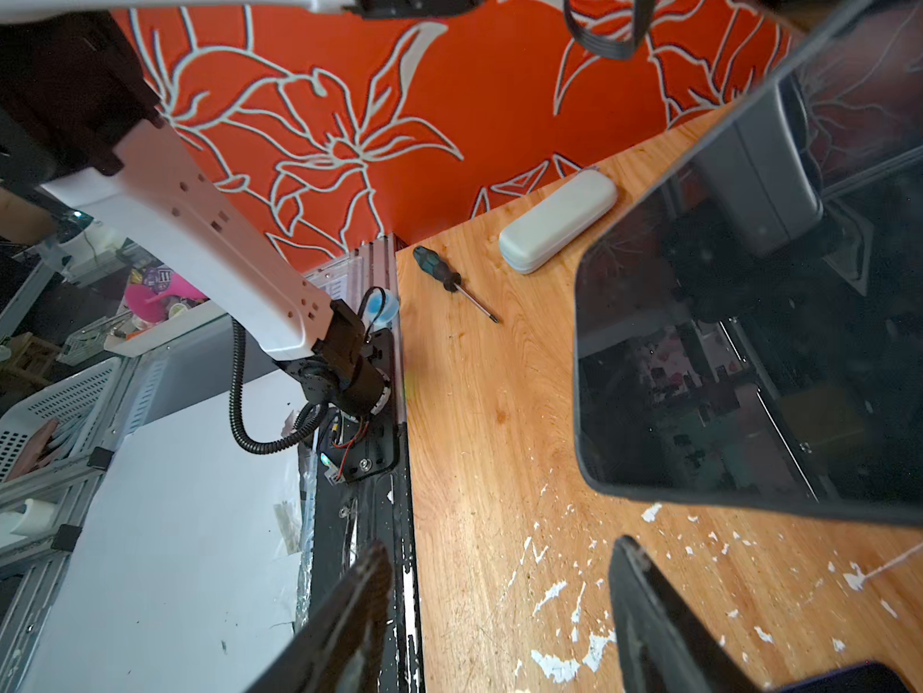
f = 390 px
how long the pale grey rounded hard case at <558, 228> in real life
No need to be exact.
18 cm

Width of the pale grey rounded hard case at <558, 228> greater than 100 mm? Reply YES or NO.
NO

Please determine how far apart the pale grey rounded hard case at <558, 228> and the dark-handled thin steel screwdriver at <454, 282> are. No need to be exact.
16 cm

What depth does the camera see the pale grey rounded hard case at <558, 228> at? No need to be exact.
52 cm

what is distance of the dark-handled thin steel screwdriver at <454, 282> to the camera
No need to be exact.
57 cm

